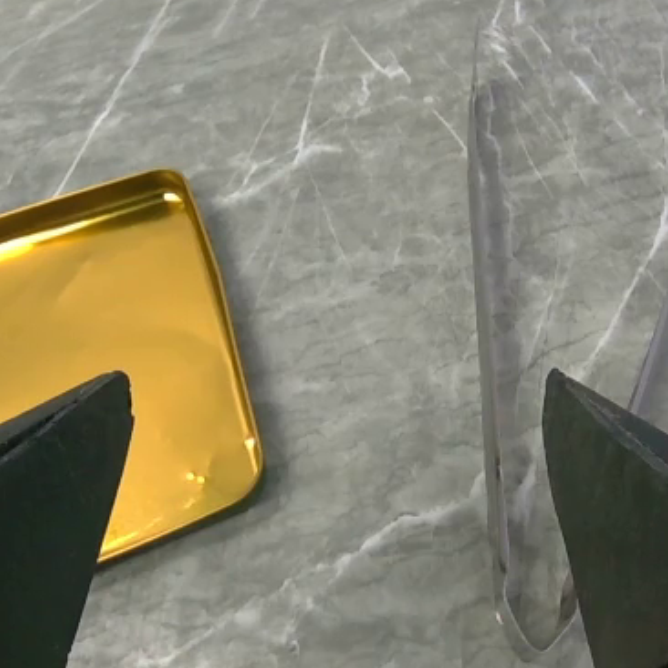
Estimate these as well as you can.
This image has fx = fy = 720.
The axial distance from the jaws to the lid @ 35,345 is 9.8 centimetres.
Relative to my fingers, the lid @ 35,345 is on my left.
